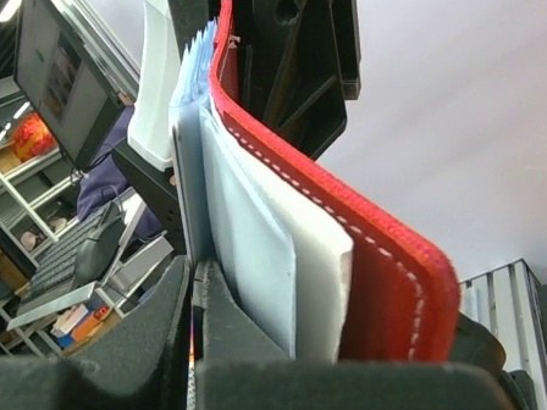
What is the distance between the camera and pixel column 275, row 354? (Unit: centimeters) 8.1 centimeters
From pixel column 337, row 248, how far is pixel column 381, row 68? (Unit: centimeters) 63.8 centimeters
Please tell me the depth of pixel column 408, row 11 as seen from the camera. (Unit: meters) 0.638 meters
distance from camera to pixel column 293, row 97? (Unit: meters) 0.210 meters
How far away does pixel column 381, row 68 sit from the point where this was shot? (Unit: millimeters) 678 millimeters
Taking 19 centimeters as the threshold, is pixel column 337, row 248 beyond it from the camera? No
